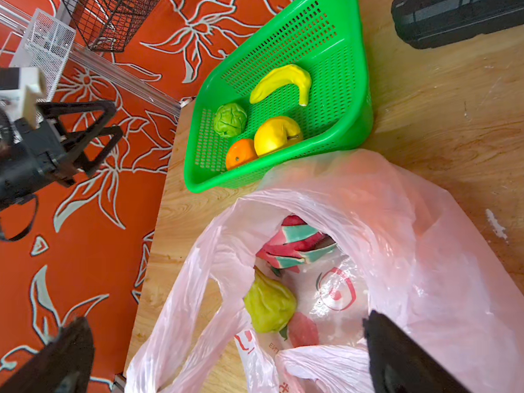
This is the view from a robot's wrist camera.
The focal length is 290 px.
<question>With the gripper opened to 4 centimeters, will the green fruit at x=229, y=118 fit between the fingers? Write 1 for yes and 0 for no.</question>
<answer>0</answer>
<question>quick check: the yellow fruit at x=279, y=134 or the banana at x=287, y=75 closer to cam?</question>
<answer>yellow fruit</answer>
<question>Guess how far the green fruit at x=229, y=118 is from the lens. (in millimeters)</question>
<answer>589</answer>
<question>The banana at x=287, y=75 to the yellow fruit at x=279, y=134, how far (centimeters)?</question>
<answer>15.2</answer>
